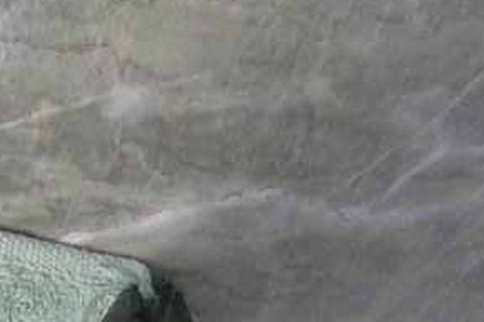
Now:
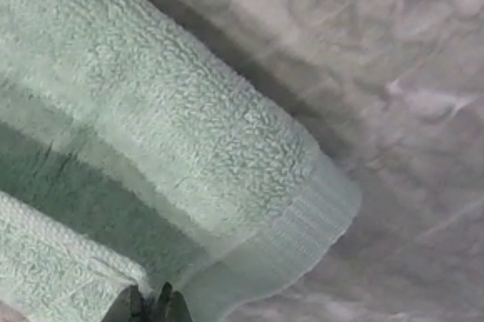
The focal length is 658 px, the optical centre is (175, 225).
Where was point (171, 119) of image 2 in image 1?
out of view
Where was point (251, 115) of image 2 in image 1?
out of view
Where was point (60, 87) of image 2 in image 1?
out of view
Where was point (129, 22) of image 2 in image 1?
out of view
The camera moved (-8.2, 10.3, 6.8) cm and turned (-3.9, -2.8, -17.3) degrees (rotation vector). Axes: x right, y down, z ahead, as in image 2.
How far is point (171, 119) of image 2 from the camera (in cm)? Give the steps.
In image 1: out of view, so can't triangulate
Estimated depth ≈ 15.5 cm
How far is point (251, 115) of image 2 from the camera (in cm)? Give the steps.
In image 1: out of view, so can't triangulate
Estimated depth ≈ 14.9 cm
